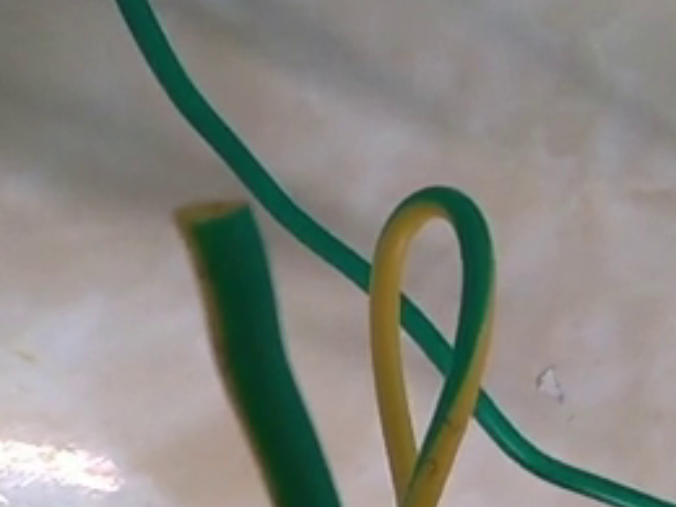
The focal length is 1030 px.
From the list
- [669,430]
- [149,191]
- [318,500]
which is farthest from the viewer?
[669,430]

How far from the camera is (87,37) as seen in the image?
0.142 metres

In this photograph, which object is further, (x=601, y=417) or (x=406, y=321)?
(x=601, y=417)

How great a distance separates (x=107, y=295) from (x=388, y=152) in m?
0.054

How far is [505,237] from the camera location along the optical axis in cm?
19.9

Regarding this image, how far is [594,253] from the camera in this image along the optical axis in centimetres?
21.4

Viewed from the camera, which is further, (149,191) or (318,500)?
(149,191)

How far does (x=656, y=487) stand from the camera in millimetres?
257

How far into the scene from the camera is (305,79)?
0.163 meters

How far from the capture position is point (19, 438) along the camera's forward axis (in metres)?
0.158

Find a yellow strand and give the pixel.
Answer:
(461,388)

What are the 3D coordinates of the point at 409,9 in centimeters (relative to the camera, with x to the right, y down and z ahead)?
(1.2, -4.0, 16.9)

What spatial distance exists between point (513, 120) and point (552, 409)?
0.070m

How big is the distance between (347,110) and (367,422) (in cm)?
6.2

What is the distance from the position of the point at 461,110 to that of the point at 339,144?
0.083 feet

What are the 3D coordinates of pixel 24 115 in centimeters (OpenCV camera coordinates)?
(-4.3, -1.9, 14.1)

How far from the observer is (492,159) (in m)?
0.190

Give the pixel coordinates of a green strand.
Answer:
[297,474]

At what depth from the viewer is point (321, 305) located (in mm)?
180
